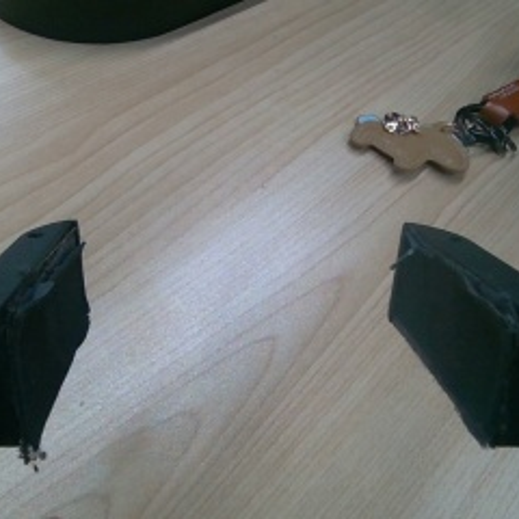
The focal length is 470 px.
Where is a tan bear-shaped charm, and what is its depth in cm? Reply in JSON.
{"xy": [418, 145], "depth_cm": 23.0}
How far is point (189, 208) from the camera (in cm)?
20.0
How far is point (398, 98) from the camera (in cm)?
25.3
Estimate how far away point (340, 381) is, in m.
0.17
